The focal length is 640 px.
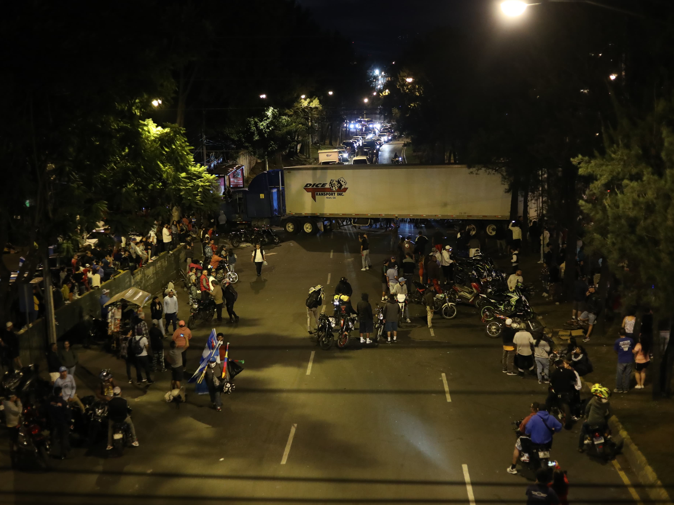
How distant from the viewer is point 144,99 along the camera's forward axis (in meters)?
17.8

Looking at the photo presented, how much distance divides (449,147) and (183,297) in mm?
38660

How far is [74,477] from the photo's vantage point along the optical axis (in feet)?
34.3

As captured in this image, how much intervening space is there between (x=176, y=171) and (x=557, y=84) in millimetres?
11344

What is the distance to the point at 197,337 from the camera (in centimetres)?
1804

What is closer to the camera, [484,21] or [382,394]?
[382,394]

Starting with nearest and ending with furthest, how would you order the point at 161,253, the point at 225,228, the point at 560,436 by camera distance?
the point at 560,436
the point at 161,253
the point at 225,228

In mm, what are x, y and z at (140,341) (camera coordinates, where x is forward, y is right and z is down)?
(14205, -4423, 2004)

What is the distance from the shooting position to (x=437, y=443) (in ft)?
37.6

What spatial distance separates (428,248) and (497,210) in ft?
13.9

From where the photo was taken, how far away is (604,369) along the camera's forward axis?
15.0 m

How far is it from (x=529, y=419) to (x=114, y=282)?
1413 cm

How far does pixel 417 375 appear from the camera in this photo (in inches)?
586

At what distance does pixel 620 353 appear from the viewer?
43.5ft

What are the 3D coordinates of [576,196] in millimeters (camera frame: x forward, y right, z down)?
(20923, 7794, -1824)

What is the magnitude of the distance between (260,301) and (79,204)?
7.90 metres

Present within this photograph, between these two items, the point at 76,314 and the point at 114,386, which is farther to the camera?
the point at 76,314

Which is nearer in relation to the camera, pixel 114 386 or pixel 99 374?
pixel 114 386

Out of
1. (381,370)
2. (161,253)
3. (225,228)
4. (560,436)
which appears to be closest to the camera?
(560,436)

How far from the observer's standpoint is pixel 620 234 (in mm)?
11647

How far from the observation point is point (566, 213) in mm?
20443

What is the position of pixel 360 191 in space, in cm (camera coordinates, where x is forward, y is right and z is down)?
(3335, 122, -321)

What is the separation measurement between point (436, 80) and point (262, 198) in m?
16.6
